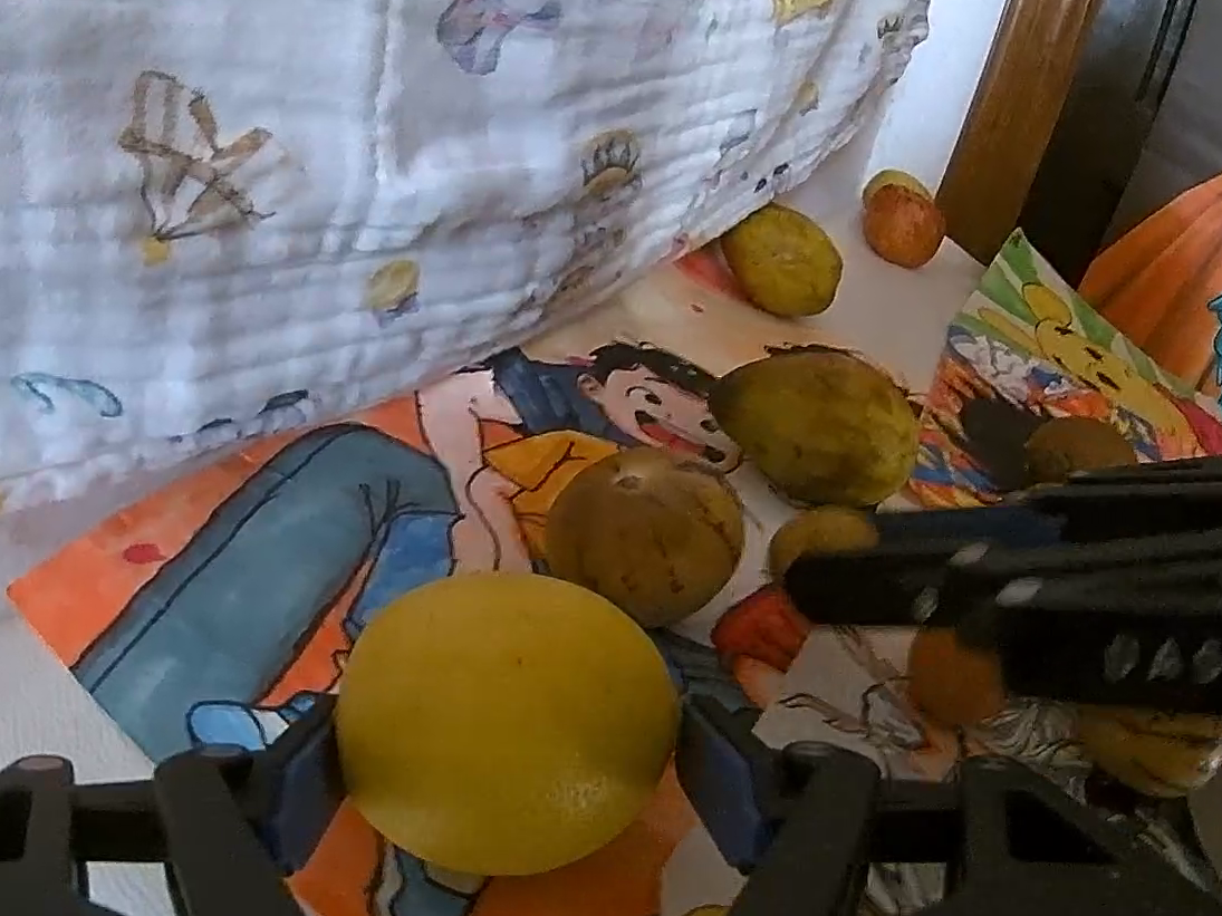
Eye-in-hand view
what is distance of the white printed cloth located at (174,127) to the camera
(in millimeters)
Roughly 118 mm.
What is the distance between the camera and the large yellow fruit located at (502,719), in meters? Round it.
Maybe 0.12 m.
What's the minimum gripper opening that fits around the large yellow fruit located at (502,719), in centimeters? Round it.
Something like 5 cm.
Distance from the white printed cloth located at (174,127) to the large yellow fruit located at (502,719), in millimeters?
Around 109 mm, point to point.
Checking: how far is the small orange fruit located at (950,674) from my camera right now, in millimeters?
Its depth is about 202 mm.
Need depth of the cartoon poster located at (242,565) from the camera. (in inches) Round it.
It's about 8 in away.
